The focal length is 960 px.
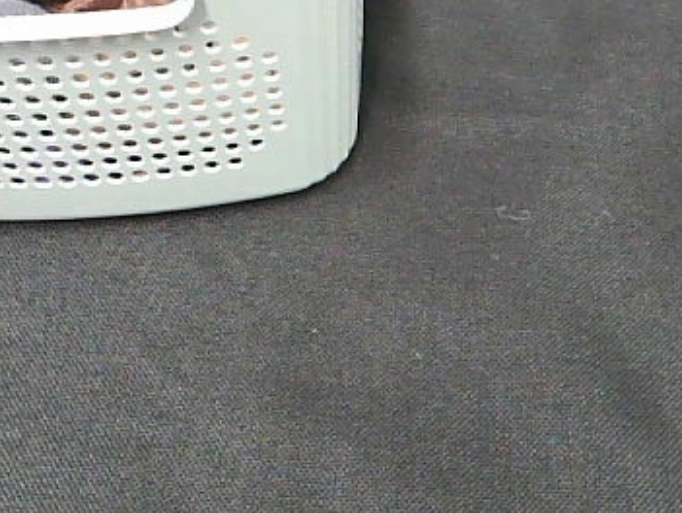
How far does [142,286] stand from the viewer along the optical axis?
439mm

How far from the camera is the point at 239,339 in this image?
1.382ft

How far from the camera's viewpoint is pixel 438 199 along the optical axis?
458 millimetres

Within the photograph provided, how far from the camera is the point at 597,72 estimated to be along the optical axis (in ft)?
1.640

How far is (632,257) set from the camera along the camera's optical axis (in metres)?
0.433

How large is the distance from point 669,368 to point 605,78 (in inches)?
6.66

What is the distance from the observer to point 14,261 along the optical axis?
450mm

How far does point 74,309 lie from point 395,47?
21.7 cm

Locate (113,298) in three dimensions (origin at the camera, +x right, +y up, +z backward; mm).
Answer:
(-101, -18, -437)

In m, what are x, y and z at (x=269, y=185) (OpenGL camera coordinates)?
(-0.034, 0.033, -0.452)

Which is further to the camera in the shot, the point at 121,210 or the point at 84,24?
the point at 121,210

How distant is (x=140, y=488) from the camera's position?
0.387 meters

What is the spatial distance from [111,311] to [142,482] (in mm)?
81

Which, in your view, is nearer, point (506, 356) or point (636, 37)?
point (506, 356)

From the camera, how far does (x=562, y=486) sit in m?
0.377

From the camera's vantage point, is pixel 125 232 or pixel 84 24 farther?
pixel 125 232

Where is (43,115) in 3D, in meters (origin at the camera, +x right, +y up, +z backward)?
(-0.120, 0.057, -0.392)

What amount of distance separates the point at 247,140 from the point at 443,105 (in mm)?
122

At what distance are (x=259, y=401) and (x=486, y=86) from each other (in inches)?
8.17

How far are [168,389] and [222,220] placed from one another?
0.286ft

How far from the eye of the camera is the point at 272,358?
0.415 m
